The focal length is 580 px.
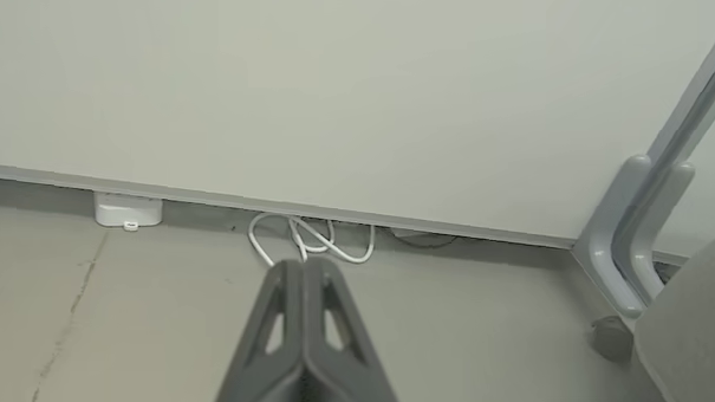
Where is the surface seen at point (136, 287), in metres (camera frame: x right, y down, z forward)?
(-0.287, 0.113, 0.726)

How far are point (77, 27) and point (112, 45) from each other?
42 millimetres

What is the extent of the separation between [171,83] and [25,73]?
0.17 m

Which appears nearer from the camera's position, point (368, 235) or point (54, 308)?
point (54, 308)

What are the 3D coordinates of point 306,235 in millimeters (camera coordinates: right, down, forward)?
(-80, 55, 907)

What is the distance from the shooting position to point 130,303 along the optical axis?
2.308ft

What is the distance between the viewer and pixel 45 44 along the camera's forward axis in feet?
2.16

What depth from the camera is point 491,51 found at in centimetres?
74.7

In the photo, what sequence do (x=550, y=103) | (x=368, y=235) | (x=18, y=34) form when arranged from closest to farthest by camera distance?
(x=18, y=34), (x=550, y=103), (x=368, y=235)

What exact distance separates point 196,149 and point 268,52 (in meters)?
0.17

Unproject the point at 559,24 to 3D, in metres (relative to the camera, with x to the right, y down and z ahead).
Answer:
(0.249, -0.218, 0.741)

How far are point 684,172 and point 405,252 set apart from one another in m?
0.43

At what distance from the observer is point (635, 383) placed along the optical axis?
702 millimetres

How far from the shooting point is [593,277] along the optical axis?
3.014 ft

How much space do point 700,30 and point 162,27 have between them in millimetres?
674

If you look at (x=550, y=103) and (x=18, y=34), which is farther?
(x=550, y=103)

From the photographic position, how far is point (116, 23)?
0.66 metres

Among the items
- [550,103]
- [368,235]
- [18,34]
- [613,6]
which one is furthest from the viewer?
[368,235]

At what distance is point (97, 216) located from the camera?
0.81m

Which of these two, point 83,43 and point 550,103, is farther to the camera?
point 550,103

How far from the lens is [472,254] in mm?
989

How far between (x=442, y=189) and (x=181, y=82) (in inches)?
15.60

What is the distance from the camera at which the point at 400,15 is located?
0.70 m
